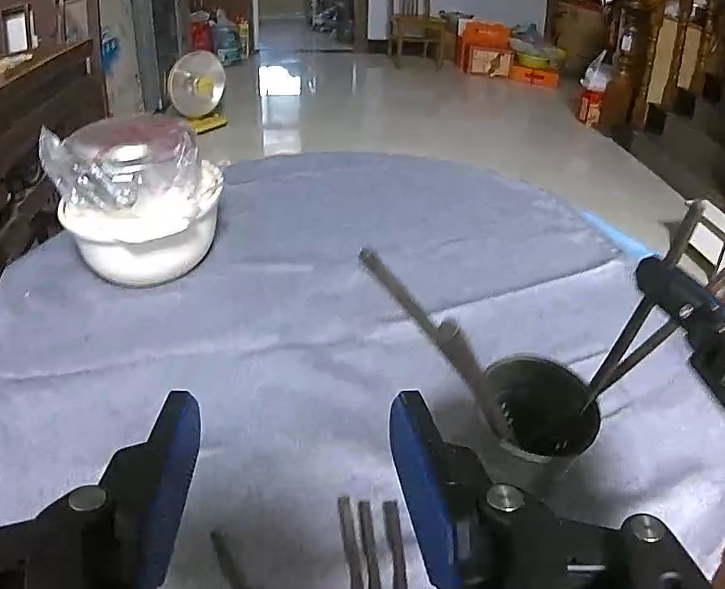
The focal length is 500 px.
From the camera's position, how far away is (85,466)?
31.7 centimetres

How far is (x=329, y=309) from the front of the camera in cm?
48.7

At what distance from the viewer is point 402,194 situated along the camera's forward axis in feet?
2.265

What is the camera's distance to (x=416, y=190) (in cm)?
70.3

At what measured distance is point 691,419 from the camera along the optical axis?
389 millimetres

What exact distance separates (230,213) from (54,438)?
371 mm

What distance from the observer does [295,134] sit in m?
2.559

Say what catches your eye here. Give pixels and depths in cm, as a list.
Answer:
- round table (455, 222): 63.5 cm
- white bowl (142, 222): 42.8 cm
- metal cup (541, 422): 31.6 cm

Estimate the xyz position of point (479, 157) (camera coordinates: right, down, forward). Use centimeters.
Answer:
(61.6, -69.4, 247.2)

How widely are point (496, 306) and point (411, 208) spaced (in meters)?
0.210

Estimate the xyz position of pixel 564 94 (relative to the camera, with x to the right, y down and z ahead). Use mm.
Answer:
(1755, -1649, 3756)

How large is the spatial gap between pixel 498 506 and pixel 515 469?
20.2 cm

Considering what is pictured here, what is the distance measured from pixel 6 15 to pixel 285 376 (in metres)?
1.565

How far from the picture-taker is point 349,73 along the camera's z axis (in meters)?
3.650

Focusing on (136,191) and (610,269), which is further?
(610,269)

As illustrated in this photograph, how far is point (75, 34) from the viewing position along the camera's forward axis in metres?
1.238

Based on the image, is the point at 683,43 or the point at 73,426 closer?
the point at 73,426

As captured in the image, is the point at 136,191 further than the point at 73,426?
Yes
